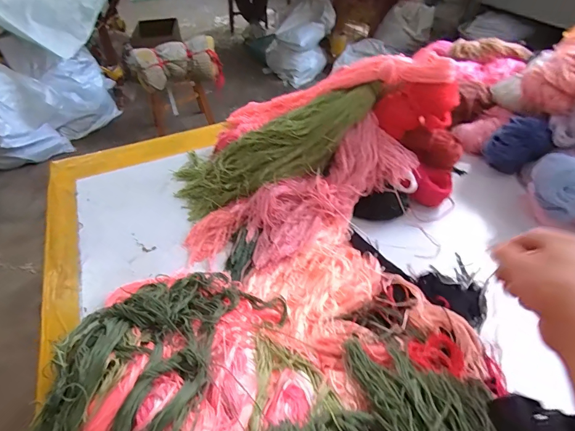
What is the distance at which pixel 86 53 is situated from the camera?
176.4 cm

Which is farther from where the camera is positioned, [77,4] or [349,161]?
[77,4]

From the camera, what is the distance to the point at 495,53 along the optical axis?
82.3 centimetres

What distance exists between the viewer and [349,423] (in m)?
0.28

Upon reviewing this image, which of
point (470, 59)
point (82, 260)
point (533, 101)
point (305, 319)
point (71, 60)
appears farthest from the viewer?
point (71, 60)

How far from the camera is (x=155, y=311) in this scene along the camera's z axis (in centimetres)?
37.9

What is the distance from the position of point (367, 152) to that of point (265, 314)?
277 mm

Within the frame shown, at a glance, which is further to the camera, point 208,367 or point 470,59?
point 470,59

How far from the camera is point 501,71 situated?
0.81 m

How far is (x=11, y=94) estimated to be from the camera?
141.9 centimetres

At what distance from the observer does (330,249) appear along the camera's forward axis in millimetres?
488

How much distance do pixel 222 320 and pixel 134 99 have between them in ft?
7.18

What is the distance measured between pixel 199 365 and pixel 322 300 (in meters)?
0.17

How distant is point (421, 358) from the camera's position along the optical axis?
0.35 metres

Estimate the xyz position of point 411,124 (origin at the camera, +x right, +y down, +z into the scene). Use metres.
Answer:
(0.184, -0.137, 0.540)

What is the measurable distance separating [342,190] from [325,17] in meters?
2.26

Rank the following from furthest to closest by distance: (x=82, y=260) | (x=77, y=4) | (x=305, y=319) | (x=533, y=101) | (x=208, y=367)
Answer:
(x=77, y=4) → (x=533, y=101) → (x=82, y=260) → (x=305, y=319) → (x=208, y=367)

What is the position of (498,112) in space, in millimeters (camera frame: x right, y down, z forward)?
(395, -195, 695)

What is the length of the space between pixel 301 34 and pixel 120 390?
7.800ft

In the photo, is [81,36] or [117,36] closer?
[81,36]

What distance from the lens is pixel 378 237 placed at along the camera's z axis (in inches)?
20.99

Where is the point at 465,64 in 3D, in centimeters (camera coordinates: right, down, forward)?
(38.9, -33.3, 80.7)

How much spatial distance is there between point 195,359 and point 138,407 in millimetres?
61
